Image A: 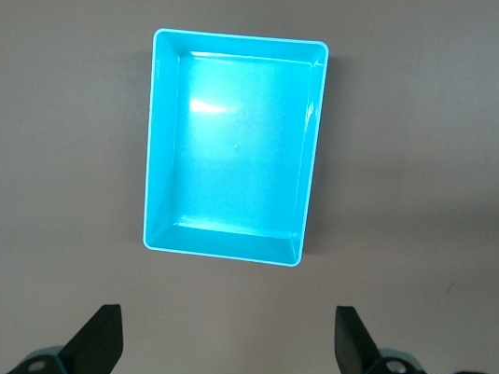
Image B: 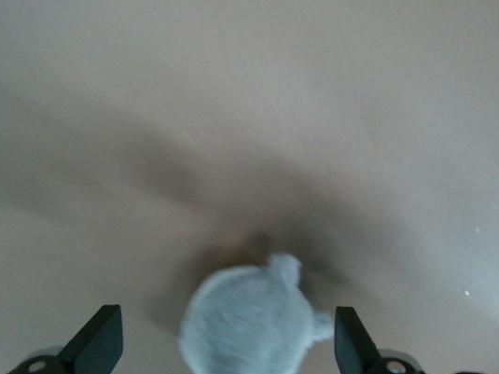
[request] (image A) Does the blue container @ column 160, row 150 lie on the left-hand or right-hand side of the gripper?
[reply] left
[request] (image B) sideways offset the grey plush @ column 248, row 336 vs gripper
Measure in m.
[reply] 0.009 meters right
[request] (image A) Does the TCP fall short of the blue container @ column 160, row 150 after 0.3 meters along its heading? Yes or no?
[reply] yes
